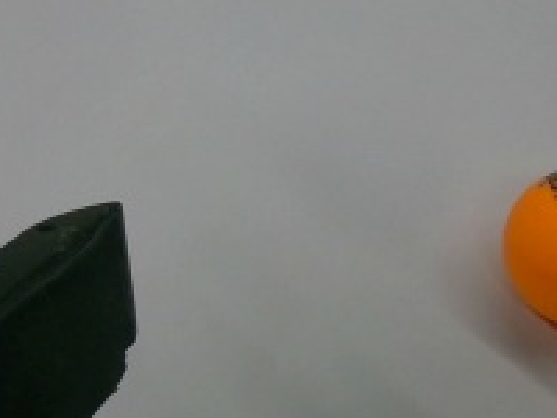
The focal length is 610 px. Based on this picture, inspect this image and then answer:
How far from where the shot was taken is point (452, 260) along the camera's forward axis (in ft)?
0.544

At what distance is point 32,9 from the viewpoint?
0.796ft

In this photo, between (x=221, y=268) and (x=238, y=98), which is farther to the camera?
(x=238, y=98)

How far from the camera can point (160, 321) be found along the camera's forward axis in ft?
0.548

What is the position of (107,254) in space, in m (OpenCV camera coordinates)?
(-0.021, 0.006, 0.082)

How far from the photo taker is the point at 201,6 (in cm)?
23.4

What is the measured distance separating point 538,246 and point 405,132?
0.231 ft

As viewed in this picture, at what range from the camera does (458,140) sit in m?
0.188

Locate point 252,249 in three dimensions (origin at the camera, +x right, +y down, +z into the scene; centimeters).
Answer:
(-0.7, 1.1, 17.5)

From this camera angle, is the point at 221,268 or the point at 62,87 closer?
the point at 221,268

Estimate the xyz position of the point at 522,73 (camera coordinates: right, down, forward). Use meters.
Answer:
(0.085, -0.047, 0.200)

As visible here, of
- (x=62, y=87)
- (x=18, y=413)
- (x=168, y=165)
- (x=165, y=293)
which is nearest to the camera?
(x=18, y=413)

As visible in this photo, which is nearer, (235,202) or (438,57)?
(235,202)

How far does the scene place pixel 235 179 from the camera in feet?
0.620

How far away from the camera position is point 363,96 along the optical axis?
202 mm

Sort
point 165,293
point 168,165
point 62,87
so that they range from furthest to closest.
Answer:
1. point 62,87
2. point 168,165
3. point 165,293

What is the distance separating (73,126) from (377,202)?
10.2cm

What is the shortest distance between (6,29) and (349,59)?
0.416 feet

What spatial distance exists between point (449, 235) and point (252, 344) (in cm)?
6.3

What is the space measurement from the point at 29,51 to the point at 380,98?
0.127m

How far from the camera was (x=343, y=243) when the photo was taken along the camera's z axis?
6.80 inches

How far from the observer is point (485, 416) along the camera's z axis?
0.469 feet

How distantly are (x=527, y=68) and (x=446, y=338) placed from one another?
0.344 ft
